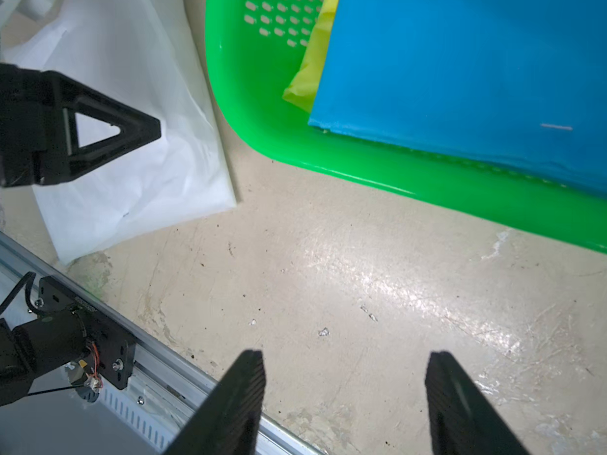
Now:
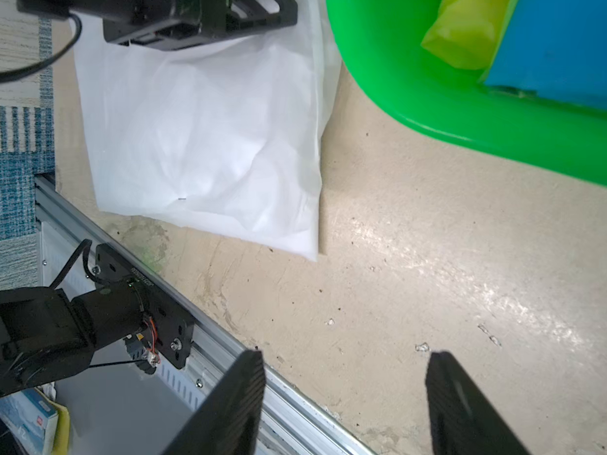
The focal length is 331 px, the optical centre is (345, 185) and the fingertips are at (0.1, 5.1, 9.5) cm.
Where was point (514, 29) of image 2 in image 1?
[319, 91]
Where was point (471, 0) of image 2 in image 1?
[311, 68]
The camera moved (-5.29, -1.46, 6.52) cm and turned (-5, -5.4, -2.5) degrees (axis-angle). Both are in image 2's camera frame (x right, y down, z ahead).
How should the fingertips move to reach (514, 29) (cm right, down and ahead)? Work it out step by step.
Match in image 1: (319, 91)
Lens distortion: small
Corrected for the turn = (319, 91) rotated by (5, 5.4, 2.5) degrees = (355, 59)
Shift in x = 355 − 514 = -159 px
Pixels from centre = 355 − 345 = 10 px
Depth = (focal length × move right − pixels from centre × move ahead) / shift = (331 × (-5.29) − 10 × 6.52) / (-159) = (-1750.99 − 65.2) / (-159) = -1816.19 / (-159) = 11.4 cm
Right of the camera ≈ 5.8 cm
Down from the camera ≈ -5.0 cm
Offset = (right, down, depth) − fingertips = (5.8, -5.0, 11.4) − (0.1, 5.1, 9.5) = (5.7, -10.1, 1.9) cm
Between the fingers? no
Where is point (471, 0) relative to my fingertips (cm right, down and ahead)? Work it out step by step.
Match in image 1: (311, 68)
Lens distortion: small
Corrected for the turn = (311, 68) rotated by (5, 5.4, 2.5) degrees = (348, 34)
Shift in x = 348 − 471 = -123 px
Pixels from centre = 348 − 345 = 3 px
Depth = (focal length × move right − pixels from centre × move ahead) / shift = (331 × (-5.29) − 3 × 6.52) / (-123) = (-1750.99 − 19.56) / (-123) = -1770.55 / (-123) = 14.4 cm
Right of the camera ≈ 5.5 cm
Down from the camera ≈ -7.5 cm
Offset = (right, down, depth) − fingertips = (5.5, -7.5, 14.4) − (0.1, 5.1, 9.5) = (5.4, -12.6, 4.9) cm
Between the fingers? no
